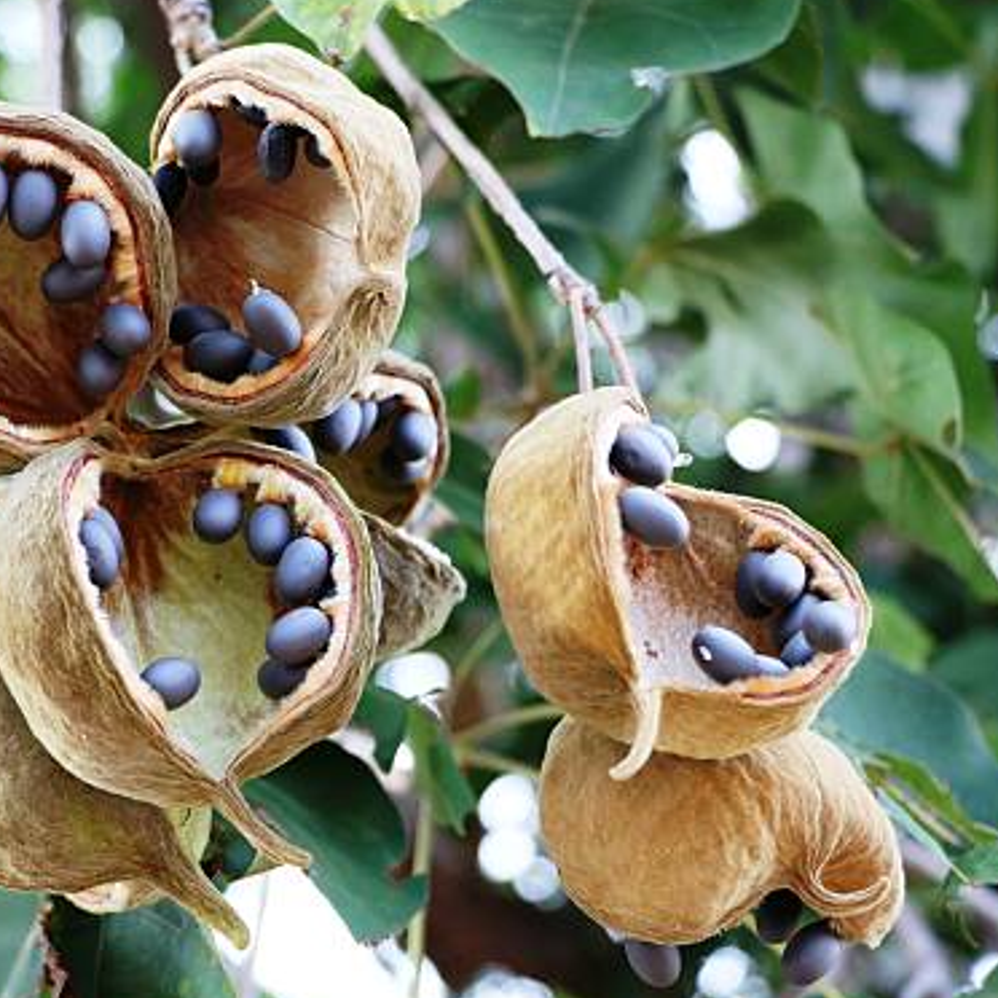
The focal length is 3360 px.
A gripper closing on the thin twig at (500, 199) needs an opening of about 5 mm.
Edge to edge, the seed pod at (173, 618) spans 64 mm.
